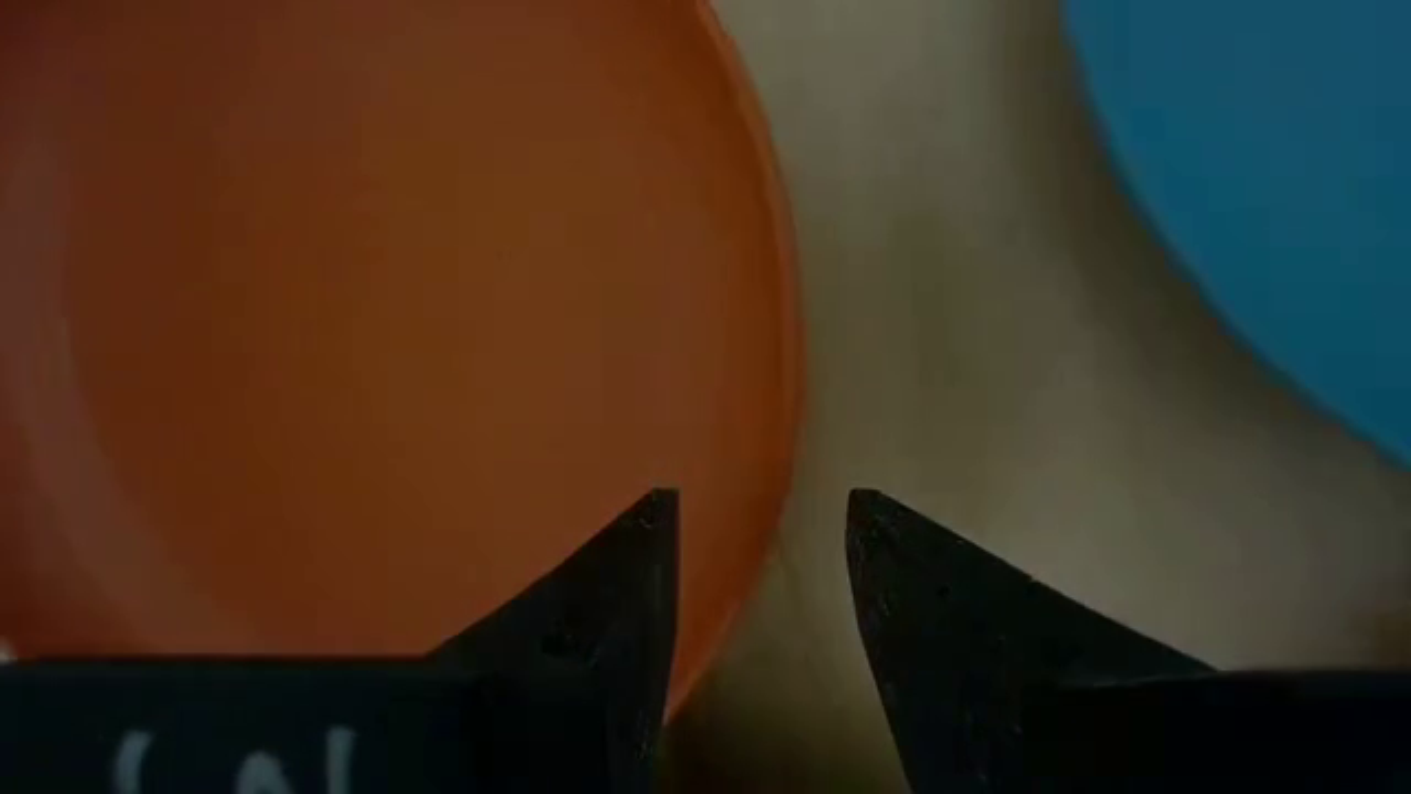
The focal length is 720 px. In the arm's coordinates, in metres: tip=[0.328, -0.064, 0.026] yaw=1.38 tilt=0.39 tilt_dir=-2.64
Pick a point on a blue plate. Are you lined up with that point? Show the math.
Blue plate: pixel (1246, 89)
Spot straight below the gripper: (803, 493)
Gap right in the picture ≈ 0.069 m
Gap up in the picture ≈ 0.067 m
Picture right, in the arm's axes = (cos(yaw), sin(yaw)) = (cos(1.38), sin(1.38)) = (0.190, 0.982)
Picture up, in the arm's axes = (-sin(yaw), cos(yaw)) = (-0.982, 0.190)
Move = gap right × picture right + gap up × picture up = 0.069 × (0.190, 0.982) + 0.067 × (-0.982, 0.190) = (-0.053, 0.080) m
Target = tip + move = (0.328, -0.064) + (-0.053, 0.080) = (0.275, 0.016) m
Distance to move = √((-0.053)² + 0.080²) = 0.096 m
Lined up (within 0.02 m)? 0.096 ≥ 0.02, so no
